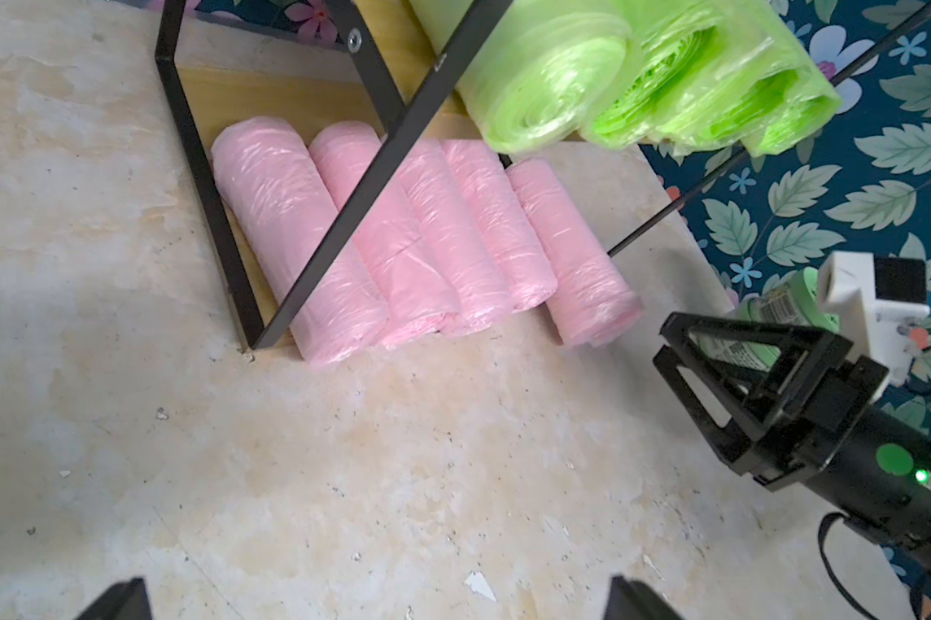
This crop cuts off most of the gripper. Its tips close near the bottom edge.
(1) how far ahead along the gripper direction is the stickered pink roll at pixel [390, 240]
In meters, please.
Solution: Roughly 0.232 m ahead of the tips.
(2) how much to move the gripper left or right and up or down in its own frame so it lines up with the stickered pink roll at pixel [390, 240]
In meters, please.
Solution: Go 0.001 m to the right and 0.025 m down.
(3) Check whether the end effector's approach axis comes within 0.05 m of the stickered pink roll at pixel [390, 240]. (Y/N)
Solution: Y.
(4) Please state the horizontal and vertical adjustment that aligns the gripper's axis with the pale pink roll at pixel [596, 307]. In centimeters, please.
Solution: To center the pale pink roll at pixel [596, 307] on the tool axis, the gripper moves 14.7 cm to the right and 9.1 cm down.
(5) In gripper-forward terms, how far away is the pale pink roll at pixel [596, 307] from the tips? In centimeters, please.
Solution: The pale pink roll at pixel [596, 307]: 27.9 cm.
